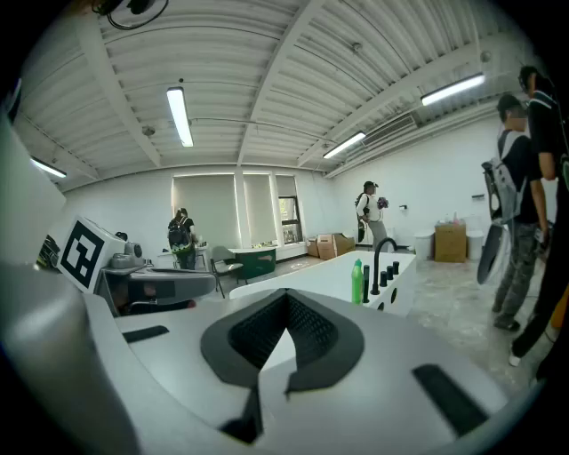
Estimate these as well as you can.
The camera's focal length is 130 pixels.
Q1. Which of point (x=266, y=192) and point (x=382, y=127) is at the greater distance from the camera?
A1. Point (x=266, y=192).

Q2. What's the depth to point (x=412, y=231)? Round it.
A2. Approx. 2.5 meters.

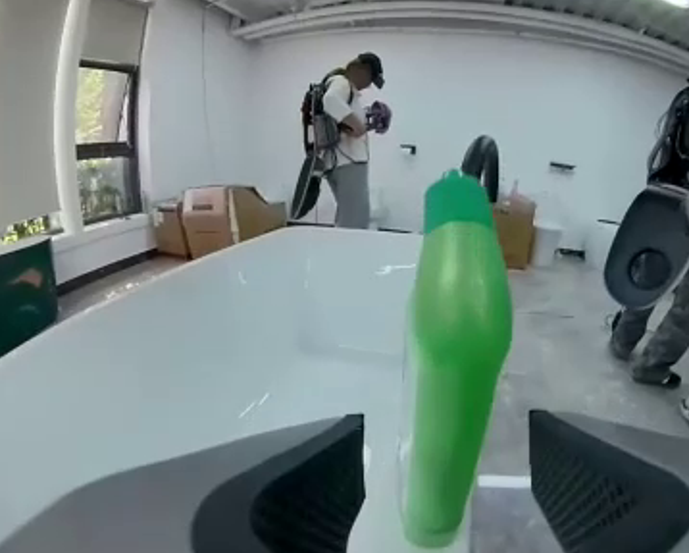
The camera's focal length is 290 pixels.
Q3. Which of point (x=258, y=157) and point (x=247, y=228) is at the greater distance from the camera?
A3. Point (x=258, y=157).

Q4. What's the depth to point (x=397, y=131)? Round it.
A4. Approx. 3.0 meters.

